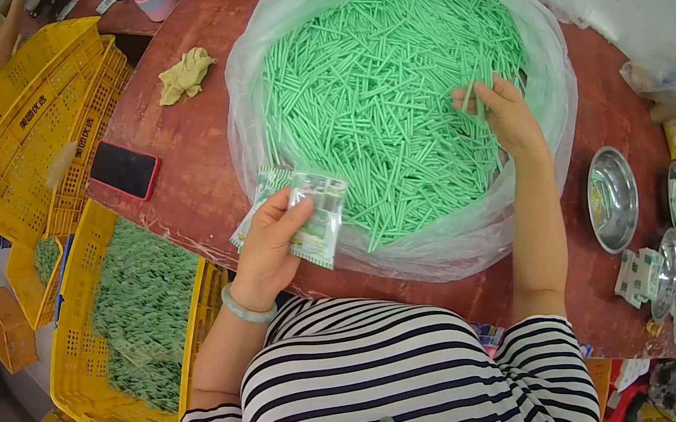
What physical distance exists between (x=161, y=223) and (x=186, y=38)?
350mm

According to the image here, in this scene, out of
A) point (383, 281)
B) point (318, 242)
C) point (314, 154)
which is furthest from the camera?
point (383, 281)

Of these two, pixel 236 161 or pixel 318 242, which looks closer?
pixel 318 242

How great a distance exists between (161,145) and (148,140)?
1.35 inches

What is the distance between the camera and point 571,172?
0.437m

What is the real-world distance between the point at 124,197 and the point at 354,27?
47.1cm

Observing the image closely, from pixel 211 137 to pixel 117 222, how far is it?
501 mm

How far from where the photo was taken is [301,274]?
418 mm

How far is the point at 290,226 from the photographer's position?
30.3cm

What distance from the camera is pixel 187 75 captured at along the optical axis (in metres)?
0.404

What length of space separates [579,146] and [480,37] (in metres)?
0.301

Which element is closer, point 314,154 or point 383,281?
point 314,154

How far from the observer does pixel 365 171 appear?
37.7 cm

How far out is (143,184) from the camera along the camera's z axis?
1.331ft

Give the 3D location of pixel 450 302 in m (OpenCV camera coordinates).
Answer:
(0.173, 0.142, 0.418)

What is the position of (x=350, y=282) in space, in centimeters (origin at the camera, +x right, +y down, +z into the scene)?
(1.8, 10.3, 42.0)

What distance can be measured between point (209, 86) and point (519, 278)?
1.864 ft

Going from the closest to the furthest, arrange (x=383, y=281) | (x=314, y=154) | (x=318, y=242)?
(x=318, y=242), (x=314, y=154), (x=383, y=281)

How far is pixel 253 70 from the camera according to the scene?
0.356 metres

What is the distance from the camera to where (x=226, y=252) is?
42.0 cm

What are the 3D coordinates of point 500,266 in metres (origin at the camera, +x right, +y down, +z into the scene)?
(0.260, 0.091, 0.418)

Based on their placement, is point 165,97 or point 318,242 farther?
point 165,97

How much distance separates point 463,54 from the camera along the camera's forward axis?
16.81 inches
